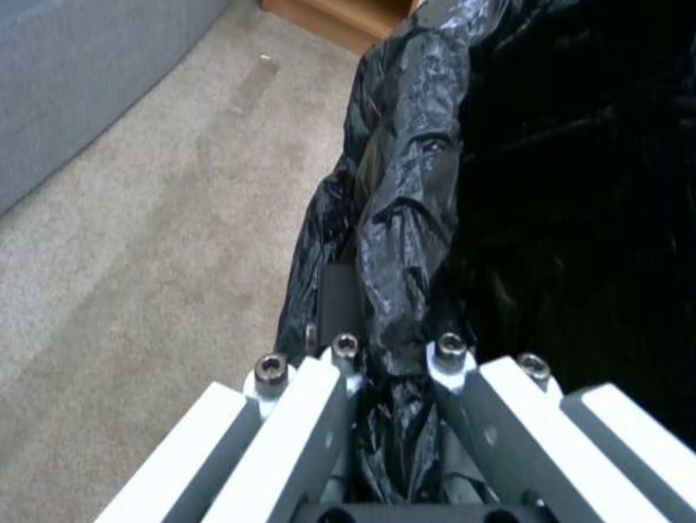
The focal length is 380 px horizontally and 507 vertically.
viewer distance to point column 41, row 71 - 45.8 cm
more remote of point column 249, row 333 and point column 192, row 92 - Point column 192, row 92
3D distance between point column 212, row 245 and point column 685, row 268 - 51.7 cm
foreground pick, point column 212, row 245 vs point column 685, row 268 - Point column 685, row 268
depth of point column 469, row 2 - 14.0 cm
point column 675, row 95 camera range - 17.6 cm
